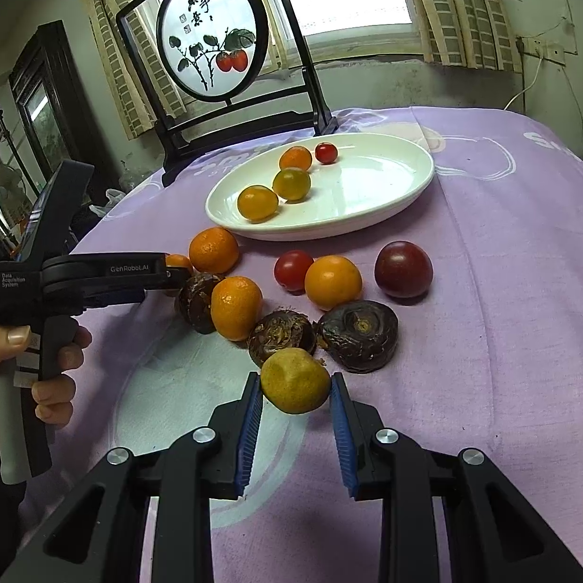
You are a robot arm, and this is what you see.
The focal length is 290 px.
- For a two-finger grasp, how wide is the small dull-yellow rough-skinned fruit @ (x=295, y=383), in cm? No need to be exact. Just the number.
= 3
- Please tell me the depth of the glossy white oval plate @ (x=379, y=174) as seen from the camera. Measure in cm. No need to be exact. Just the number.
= 30
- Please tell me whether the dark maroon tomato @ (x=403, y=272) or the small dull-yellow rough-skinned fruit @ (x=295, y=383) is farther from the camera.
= dark maroon tomato
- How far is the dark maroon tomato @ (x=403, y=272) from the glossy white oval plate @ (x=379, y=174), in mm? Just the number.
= 191
